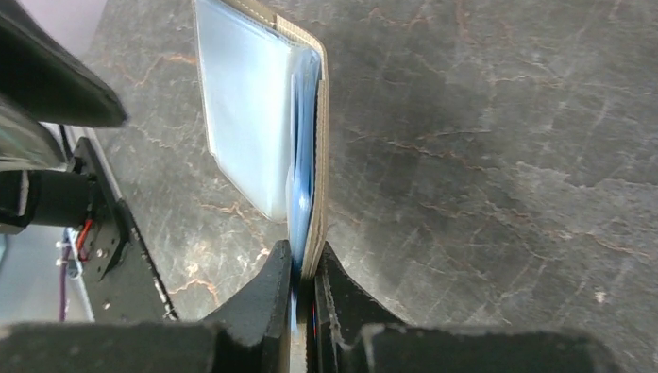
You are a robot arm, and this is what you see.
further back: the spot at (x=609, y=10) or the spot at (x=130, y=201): spot at (x=130, y=201)
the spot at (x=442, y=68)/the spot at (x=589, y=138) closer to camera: spot at (x=589, y=138)
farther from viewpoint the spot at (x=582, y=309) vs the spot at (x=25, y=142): spot at (x=582, y=309)
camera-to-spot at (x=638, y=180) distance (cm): 15.6
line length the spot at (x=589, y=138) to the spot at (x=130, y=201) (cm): 39.6
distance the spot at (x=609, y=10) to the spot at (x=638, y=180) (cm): 7.0
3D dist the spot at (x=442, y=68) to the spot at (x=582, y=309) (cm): 12.7
